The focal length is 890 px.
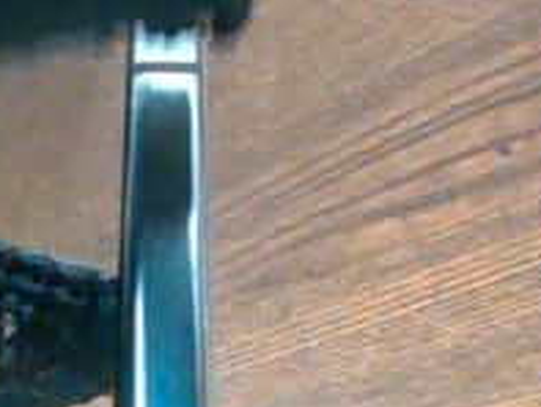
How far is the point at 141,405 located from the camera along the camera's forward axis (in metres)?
0.076

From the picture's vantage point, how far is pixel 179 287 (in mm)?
81

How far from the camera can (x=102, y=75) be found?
35.8 centimetres

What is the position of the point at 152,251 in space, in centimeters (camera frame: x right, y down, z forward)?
(-1.1, 0.4, 8.3)

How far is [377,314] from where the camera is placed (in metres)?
0.293

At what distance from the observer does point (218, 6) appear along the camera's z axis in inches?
2.72

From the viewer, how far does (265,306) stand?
0.313 meters

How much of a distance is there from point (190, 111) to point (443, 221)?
0.209 meters

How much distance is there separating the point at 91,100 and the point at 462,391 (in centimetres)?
18.3

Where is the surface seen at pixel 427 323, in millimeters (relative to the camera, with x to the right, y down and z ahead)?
(47, 37, 285)

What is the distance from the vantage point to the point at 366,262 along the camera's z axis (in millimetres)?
296

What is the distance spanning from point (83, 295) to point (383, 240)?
0.581 feet

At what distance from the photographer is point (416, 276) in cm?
28.7

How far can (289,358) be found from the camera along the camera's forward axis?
307 mm

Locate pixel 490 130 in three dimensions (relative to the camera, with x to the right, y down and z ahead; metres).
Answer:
(0.066, -0.023, 0.280)
